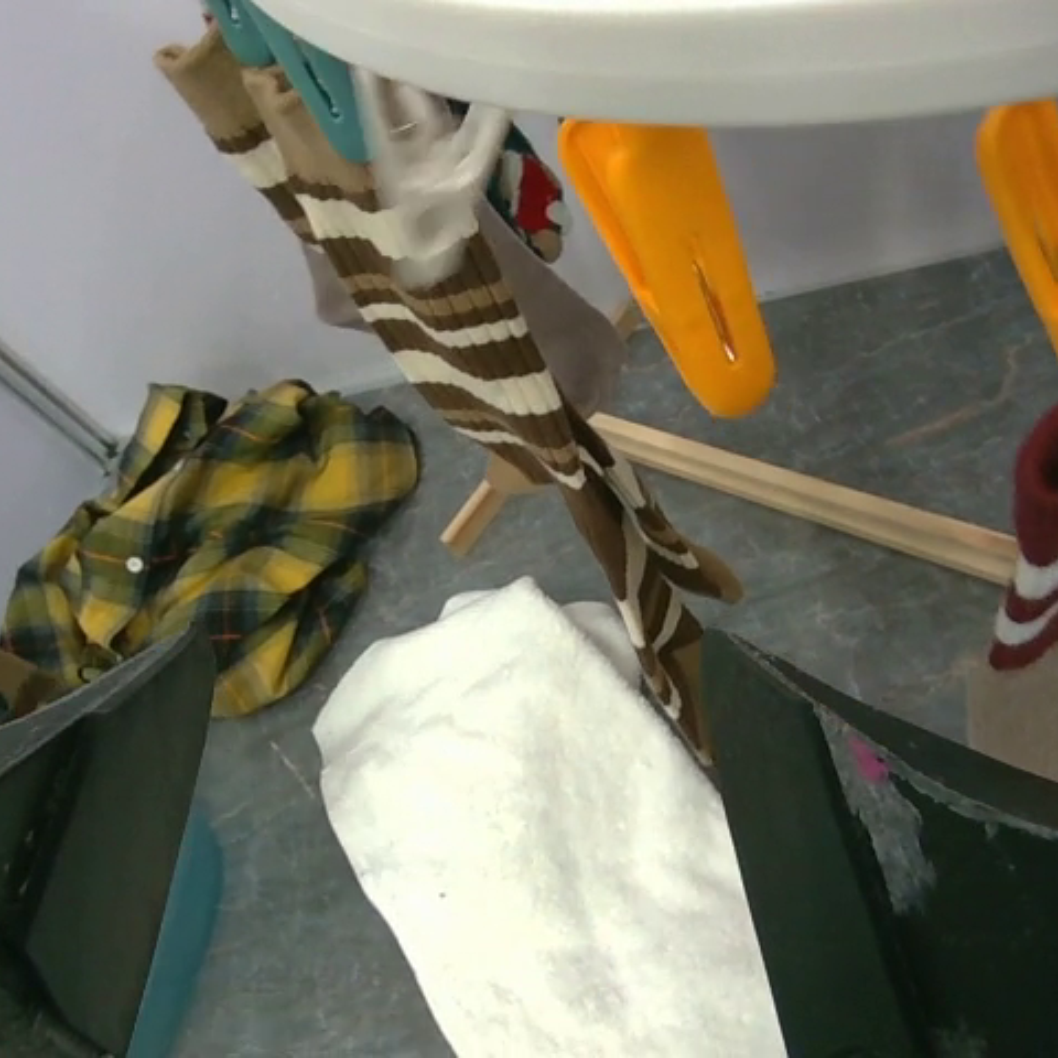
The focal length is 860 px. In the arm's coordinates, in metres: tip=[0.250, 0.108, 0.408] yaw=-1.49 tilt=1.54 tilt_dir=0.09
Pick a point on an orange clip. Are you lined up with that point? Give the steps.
Orange clip: at (649, 181)
Going straight down, the gripper lands at: (806, 1008)
Offset right in the image ≈ 0.054 m, after correcting for the viewing angle (in raw pixels, the point is left of the landing spot)
Offset up in the image ≈ 0.043 m
Image right, in the arm's axes = (cos(yaw), sin(yaw)) = (cos(-1.49), sin(-1.49)) = (0.081, -0.997)
Image up, in the arm's axes = (-sin(yaw), cos(yaw)) = (0.997, 0.081)
Move = offset right × image right + offset up × image up = 0.054 × (0.081, -0.997) + 0.043 × (0.997, 0.081) = (0.047, -0.050) m
New position = tip + move = (0.250, 0.108) + (0.047, -0.050) = (0.297, 0.058) m
Length of the move = √(0.047² + (-0.050)²) = 0.069 m
Lined up (within 0.02 m)? 0.069 ≥ 0.02, so no
